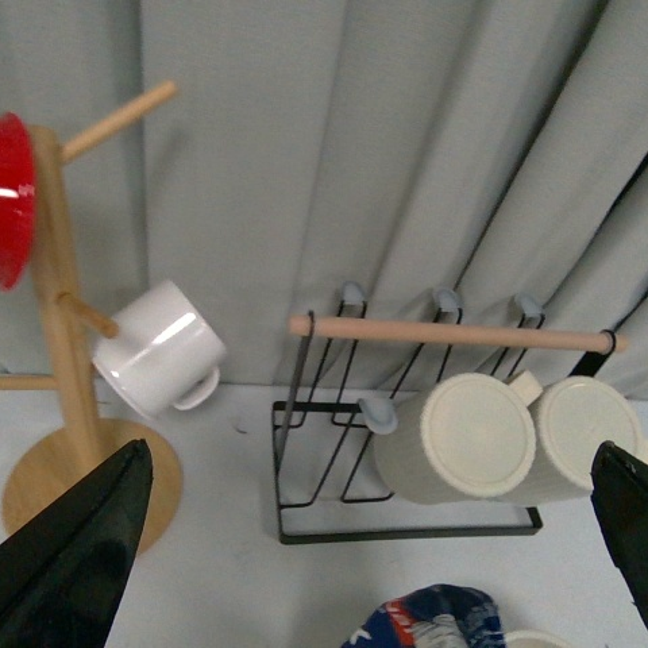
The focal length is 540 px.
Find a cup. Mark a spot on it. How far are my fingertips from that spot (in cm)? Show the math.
Where the fingertips would meet: at (360, 446), depth ≈ 10.2 cm
Cup: at (161, 361), depth ≈ 32.2 cm
Forward = object depth - fingertip depth = 32.2 - 10.2 = 22.0 cm
Right of the fingertips ≈ -10.0 cm
Down from the fingertips ≈ -0.5 cm
Straight-line distance = √(forward² + right² + down²) = √(22.0² + (-10.0)² + (-0.5)²) = 24.2 cm
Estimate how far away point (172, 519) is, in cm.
41.6
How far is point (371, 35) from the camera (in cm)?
28.2
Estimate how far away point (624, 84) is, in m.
0.299
